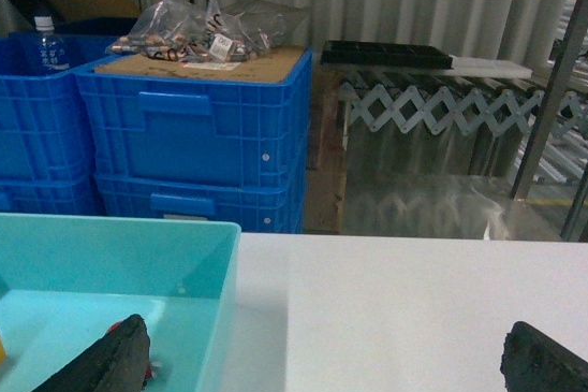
What's the distance from the claw tips to the blue box located at (207,292)? Round it.
=> roughly 0.40m
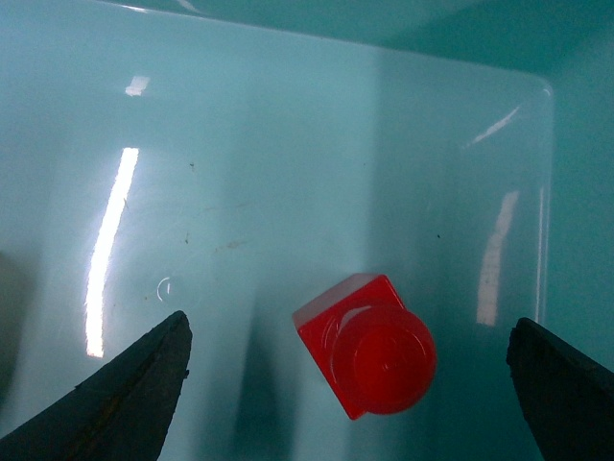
What's the distance from the claw tips to the red block located at (369,346)? Round it.
=> roughly 0.01m
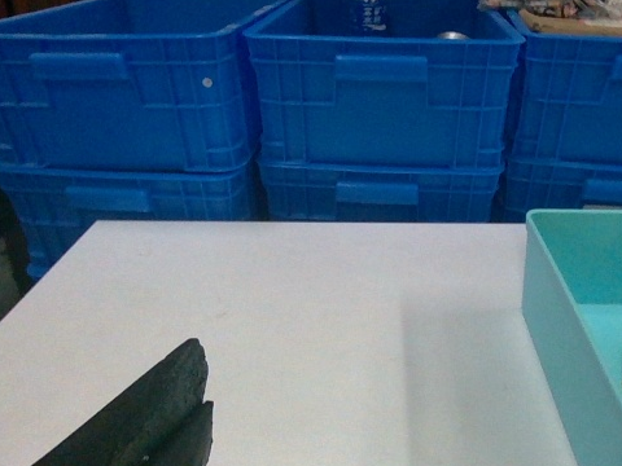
What's the distance from the claw tips to the blue box located at (561,293)? Round it.
=> roughly 0.29m
